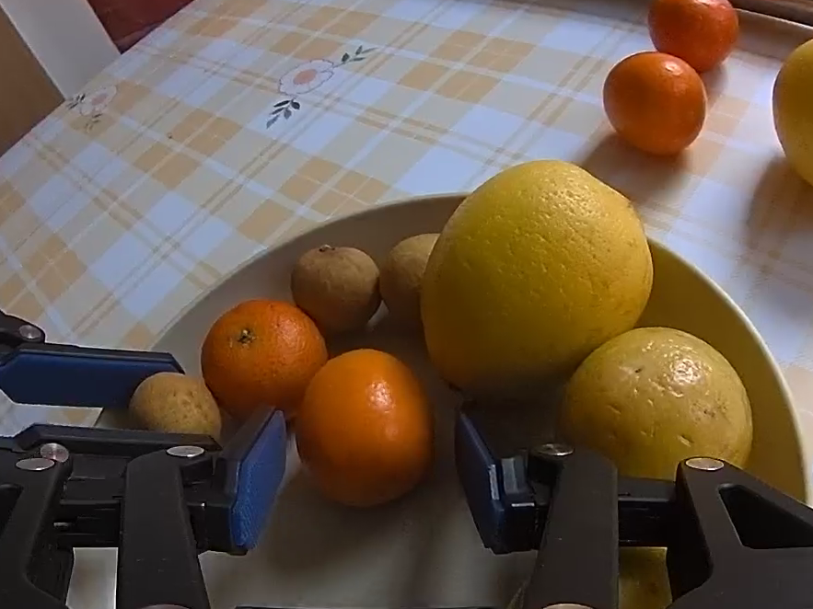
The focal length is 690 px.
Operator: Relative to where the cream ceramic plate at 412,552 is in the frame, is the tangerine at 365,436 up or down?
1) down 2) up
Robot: 2
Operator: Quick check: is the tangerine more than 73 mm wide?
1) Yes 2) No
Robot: 2
